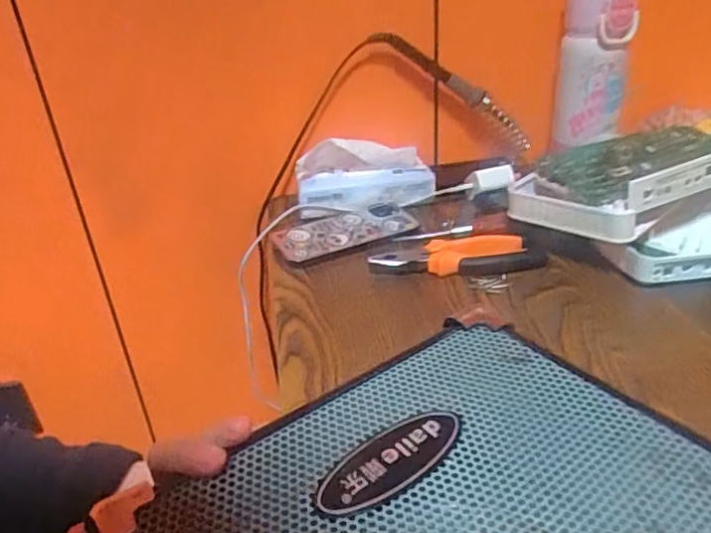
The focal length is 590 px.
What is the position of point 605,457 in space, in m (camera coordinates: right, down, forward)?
(0.096, 0.074, 0.229)

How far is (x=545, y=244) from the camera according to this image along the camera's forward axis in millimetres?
508

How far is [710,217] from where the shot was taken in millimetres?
495

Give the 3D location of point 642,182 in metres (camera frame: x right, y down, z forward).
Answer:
(0.212, -0.062, 0.437)

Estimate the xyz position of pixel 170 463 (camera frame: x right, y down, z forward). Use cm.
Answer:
(-7.4, 7.9, 23.8)

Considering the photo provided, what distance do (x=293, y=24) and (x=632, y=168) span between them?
31.2cm

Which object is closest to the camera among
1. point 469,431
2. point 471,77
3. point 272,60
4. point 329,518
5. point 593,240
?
point 329,518

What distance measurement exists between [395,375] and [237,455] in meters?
0.081

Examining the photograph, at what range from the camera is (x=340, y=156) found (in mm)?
636

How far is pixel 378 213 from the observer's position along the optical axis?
0.621 metres

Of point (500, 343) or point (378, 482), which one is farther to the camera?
point (500, 343)

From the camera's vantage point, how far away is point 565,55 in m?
0.579

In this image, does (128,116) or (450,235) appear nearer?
(450,235)

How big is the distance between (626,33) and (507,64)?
0.132m

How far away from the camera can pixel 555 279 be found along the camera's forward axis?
494 mm

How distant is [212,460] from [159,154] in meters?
0.530

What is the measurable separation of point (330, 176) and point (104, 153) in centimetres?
29.1

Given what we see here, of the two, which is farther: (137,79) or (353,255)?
(137,79)

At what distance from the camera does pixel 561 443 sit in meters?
0.238

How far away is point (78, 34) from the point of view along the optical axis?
2.057ft

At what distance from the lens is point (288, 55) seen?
1.256 feet

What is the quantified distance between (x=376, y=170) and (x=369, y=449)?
16.83 inches

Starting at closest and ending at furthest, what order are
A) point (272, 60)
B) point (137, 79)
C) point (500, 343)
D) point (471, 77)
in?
1. point (500, 343)
2. point (272, 60)
3. point (137, 79)
4. point (471, 77)
